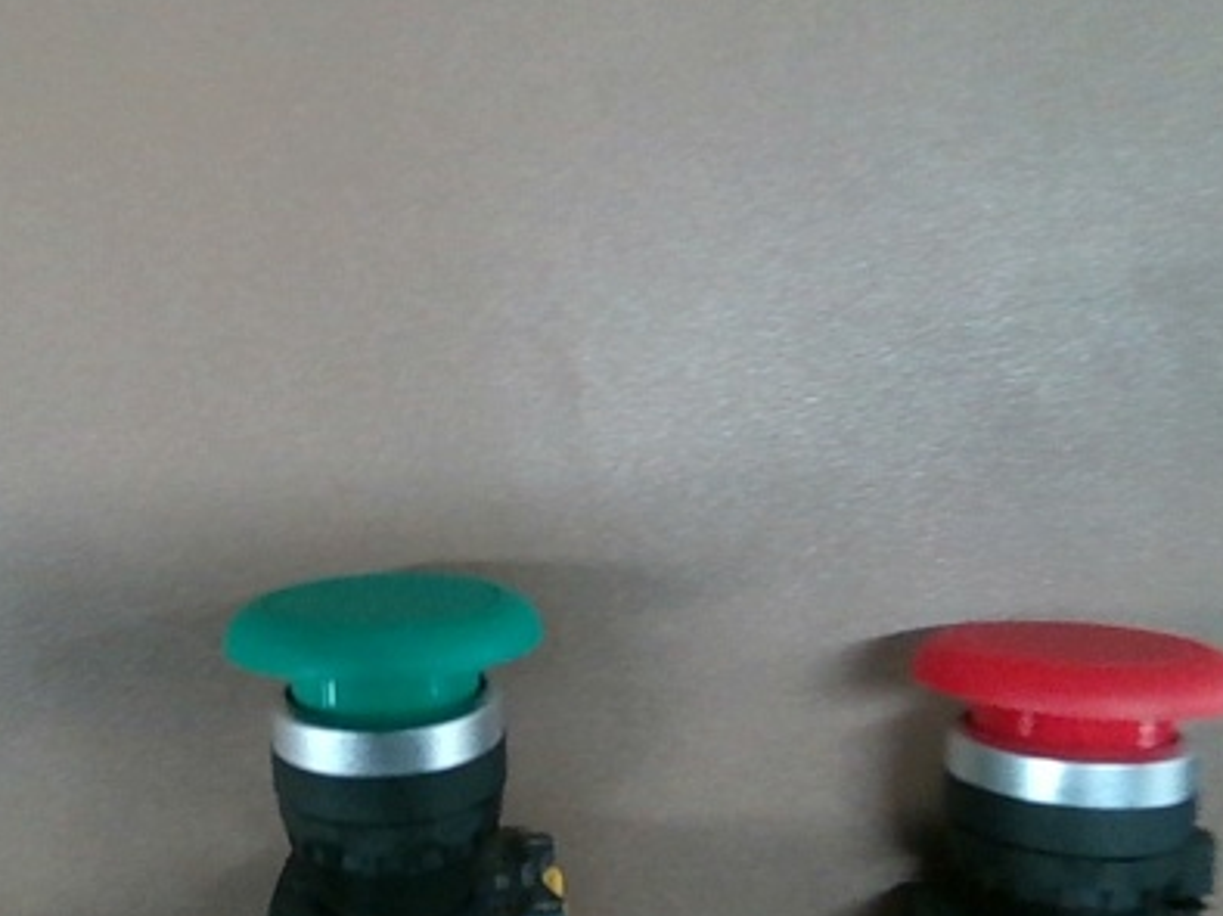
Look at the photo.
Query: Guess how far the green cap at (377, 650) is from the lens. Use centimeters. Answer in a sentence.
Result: The camera is separated from the green cap at (377, 650) by 14.3 cm.
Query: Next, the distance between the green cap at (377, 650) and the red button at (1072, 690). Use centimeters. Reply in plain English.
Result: Straight-line distance, the green cap at (377, 650) to the red button at (1072, 690): 8.4 cm.
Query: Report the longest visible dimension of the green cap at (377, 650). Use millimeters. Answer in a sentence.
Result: In the real world, the longest dimension of the green cap at (377, 650) is about 38 mm.
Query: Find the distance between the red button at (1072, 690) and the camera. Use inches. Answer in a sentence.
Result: From the viewpoint of this photo, the red button at (1072, 690) is 5.7 in away.
